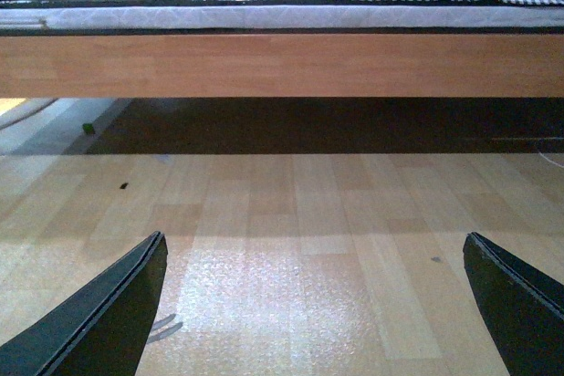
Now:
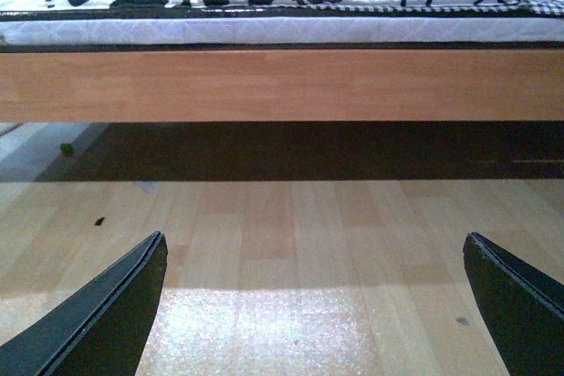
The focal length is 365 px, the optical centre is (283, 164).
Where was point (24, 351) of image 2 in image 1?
on the gripper
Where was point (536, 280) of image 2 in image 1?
on the gripper
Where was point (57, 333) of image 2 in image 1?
on the gripper
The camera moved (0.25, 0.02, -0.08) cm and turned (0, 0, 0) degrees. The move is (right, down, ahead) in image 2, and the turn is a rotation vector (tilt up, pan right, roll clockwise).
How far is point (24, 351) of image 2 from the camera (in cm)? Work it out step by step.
In image 1: it moves with the camera, so can't triangulate
Depth ≈ 6.2 cm
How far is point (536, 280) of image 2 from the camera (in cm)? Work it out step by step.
In image 1: it moves with the camera, so can't triangulate
Depth ≈ 8.0 cm
